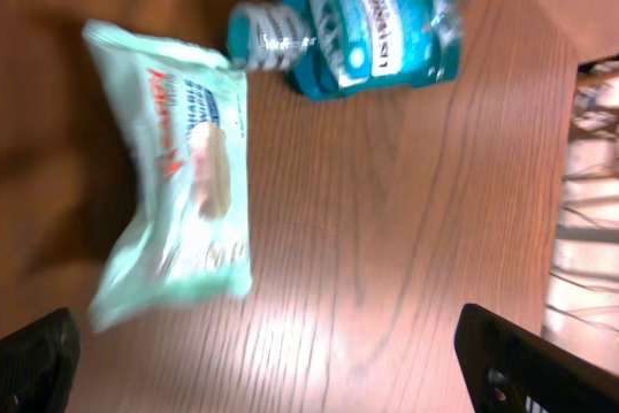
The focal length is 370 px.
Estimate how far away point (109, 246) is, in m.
0.171
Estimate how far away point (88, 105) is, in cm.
16.8
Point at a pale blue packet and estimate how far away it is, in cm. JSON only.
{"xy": [174, 84], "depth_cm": 14.9}
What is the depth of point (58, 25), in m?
0.163
